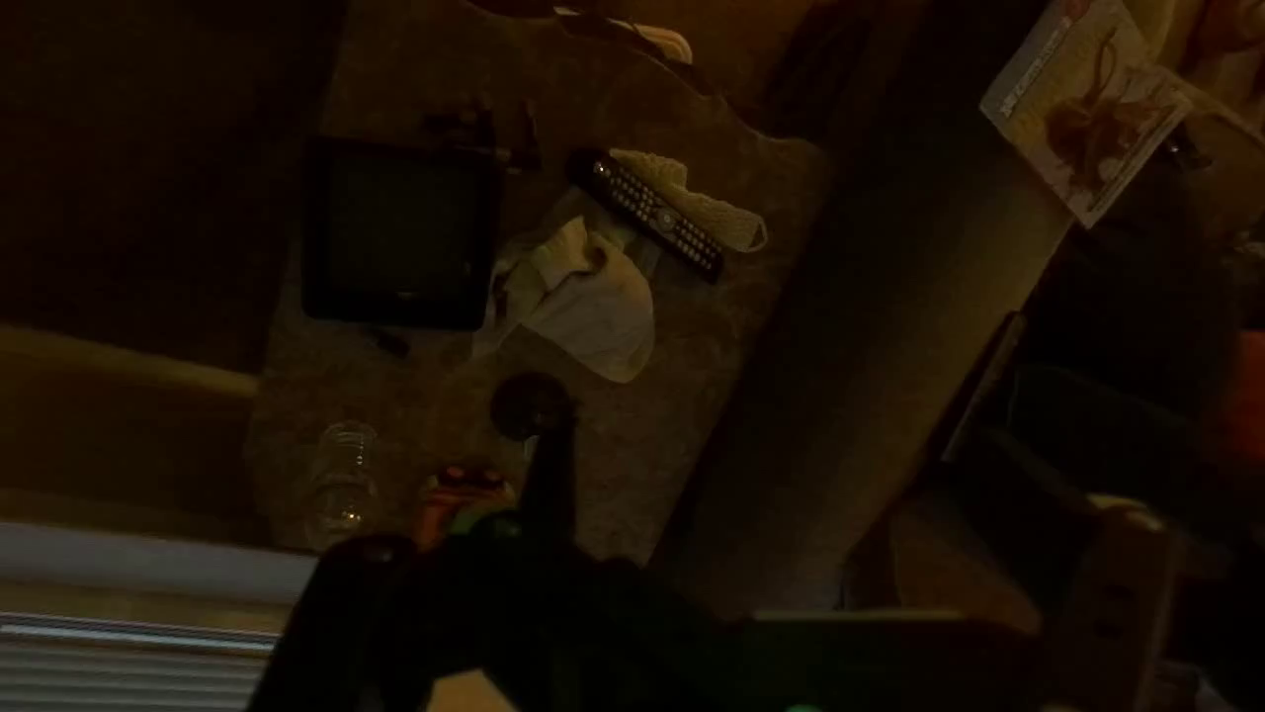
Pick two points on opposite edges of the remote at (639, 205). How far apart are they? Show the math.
True span ≈ 20.7 cm
Opposite edges: (572, 154), (720, 268)
Span in pixels = √((720 − 572)² + (268 − 154)²) = 187 px
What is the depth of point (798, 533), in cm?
88.1
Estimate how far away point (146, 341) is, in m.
1.268
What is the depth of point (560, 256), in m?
0.707
